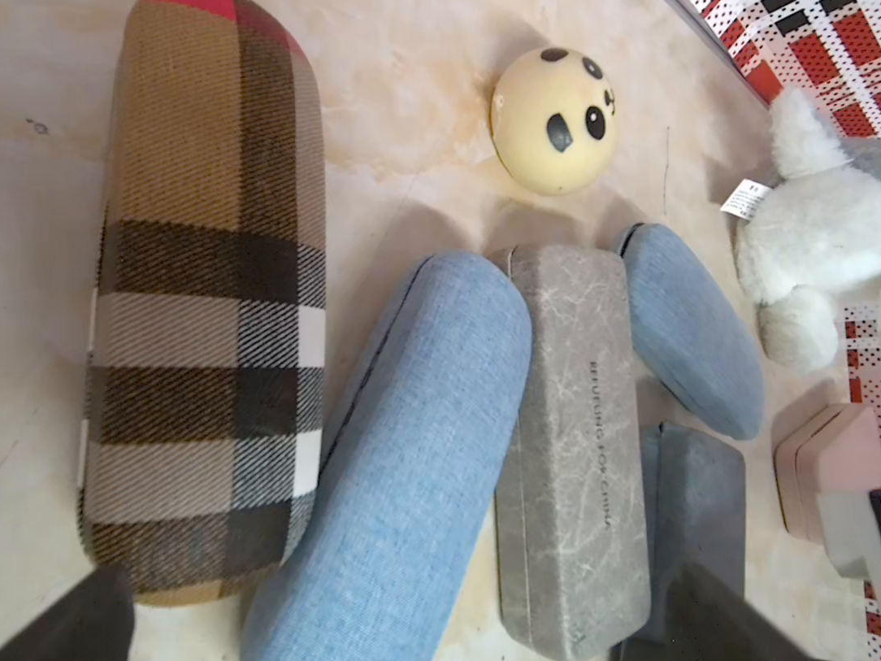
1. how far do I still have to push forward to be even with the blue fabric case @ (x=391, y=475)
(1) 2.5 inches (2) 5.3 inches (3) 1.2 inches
1
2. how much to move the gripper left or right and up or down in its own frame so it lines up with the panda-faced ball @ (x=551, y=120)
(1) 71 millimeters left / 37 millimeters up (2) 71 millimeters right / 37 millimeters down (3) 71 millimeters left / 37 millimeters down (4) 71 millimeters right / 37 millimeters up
4
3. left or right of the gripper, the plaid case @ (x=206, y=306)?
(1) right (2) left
2
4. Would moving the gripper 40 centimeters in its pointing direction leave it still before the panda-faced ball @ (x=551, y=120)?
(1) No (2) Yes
1
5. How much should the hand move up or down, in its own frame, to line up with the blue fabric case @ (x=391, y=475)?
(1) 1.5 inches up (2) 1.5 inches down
2
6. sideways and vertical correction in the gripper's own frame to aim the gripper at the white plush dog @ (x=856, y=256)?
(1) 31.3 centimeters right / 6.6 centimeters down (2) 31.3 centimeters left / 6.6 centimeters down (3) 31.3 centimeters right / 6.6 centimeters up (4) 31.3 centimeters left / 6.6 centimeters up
1
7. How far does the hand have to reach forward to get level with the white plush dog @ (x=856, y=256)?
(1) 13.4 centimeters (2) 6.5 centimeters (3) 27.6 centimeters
3
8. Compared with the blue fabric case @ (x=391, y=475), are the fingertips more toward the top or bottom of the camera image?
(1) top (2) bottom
2
